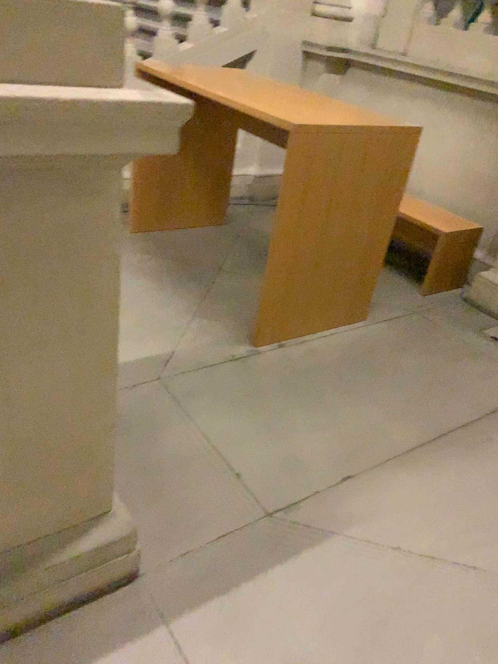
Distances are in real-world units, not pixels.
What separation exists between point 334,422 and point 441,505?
54cm

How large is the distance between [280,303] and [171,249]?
125 centimetres

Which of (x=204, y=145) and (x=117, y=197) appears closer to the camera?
(x=117, y=197)

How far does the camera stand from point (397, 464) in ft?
7.27

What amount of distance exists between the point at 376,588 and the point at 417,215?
2586mm

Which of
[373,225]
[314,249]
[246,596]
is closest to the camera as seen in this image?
[246,596]

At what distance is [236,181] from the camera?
4.79 m

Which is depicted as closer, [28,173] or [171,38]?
[28,173]

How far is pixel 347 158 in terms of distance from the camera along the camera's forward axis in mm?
2521

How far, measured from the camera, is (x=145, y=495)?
187 centimetres

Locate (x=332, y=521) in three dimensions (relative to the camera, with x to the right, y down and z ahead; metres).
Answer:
(0.29, 0.68, 1.90)

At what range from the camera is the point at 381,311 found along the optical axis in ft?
11.0

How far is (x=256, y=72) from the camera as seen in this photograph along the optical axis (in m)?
4.37

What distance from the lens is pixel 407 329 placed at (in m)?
3.20

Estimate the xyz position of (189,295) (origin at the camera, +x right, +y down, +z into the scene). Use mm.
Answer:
(-337, -167, 3168)

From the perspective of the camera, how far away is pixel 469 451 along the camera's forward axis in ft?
7.64

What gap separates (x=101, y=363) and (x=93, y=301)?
16 centimetres

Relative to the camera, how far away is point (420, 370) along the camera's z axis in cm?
282

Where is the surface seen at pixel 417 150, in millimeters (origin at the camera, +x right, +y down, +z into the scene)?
(1253, -1288, 4074)

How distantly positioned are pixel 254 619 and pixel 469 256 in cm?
298

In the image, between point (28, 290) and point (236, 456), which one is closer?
point (28, 290)

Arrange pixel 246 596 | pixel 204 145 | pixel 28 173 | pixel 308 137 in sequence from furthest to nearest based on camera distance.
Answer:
pixel 204 145 → pixel 308 137 → pixel 246 596 → pixel 28 173

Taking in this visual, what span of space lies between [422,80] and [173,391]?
10.3 ft
